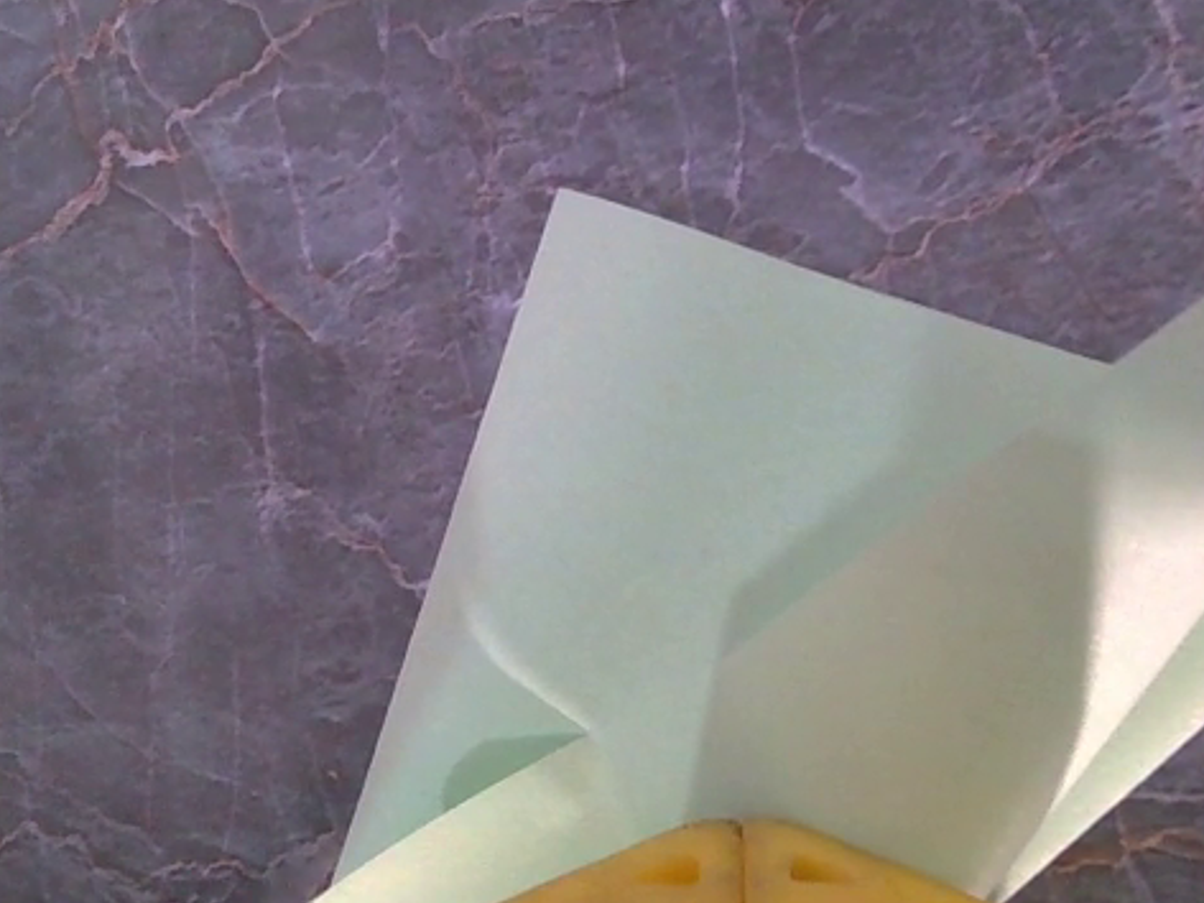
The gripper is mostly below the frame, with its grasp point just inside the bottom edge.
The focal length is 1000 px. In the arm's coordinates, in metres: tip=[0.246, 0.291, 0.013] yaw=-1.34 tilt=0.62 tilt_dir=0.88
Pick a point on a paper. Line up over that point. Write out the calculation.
Paper: pixel (830, 554)
Going straight down, the gripper lands at: (758, 868)
Offset right in the picture: about 0.008 m
Offset up in the picture: about 0.030 m
Picture right, in the arm's axes = (cos(yaw), sin(yaw)) = (cos(-1.34), sin(-1.34)) = (0.229, -0.973)
Picture up, in the arm's axes = (-sin(yaw), cos(yaw)) = (0.973, 0.229)
Move = offset right * picture right + offset up * picture up = 0.008 * (0.229, -0.973) + 0.030 * (0.973, 0.229) = (0.031, -0.001) m
Goal = tip + move = (0.246, 0.291) + (0.031, -0.001) = (0.277, 0.290) m
Distance to move = sqrt(0.031^2 + (-0.001)^2) = 0.031 m
Lined up before the move (within 0.02 m)? 0.031 >= 0.02, so no
